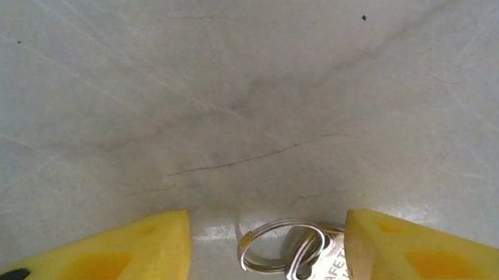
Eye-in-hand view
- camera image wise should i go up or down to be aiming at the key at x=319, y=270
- Down.
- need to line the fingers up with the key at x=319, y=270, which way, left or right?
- Right.
